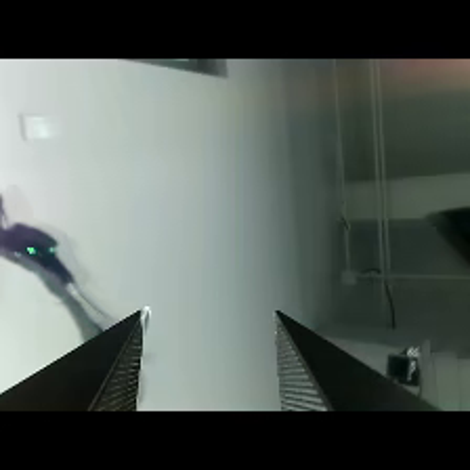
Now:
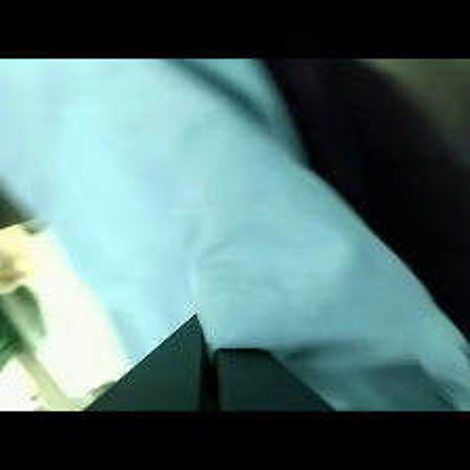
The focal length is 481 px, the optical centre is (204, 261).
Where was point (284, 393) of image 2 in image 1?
on the gripper
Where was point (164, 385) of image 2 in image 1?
on the gripper
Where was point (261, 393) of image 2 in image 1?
on the gripper
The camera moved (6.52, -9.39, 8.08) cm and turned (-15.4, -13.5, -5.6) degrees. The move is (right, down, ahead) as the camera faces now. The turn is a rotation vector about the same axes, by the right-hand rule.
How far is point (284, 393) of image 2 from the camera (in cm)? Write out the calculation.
Same point in image 1: it moves with the camera, so can't triangulate
Estimated depth ~ 10.7 cm
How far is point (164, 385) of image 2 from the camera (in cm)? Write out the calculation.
Same point in image 1: it moves with the camera, so can't triangulate
Estimated depth ~ 10.9 cm
